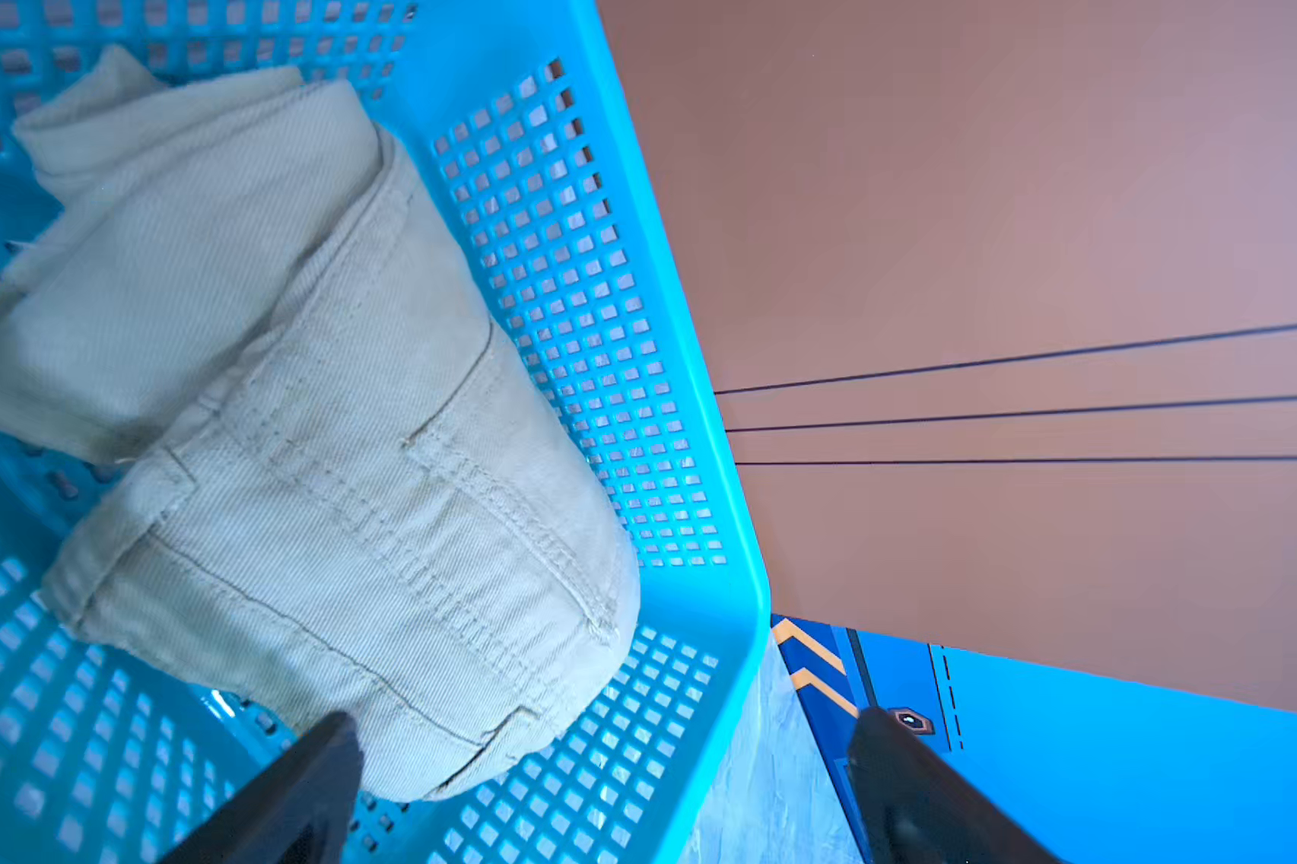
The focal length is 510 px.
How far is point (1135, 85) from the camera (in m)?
0.219
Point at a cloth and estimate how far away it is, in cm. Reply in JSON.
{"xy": [359, 543], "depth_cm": 16.8}
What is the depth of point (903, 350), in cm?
33.6
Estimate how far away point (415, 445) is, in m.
0.165
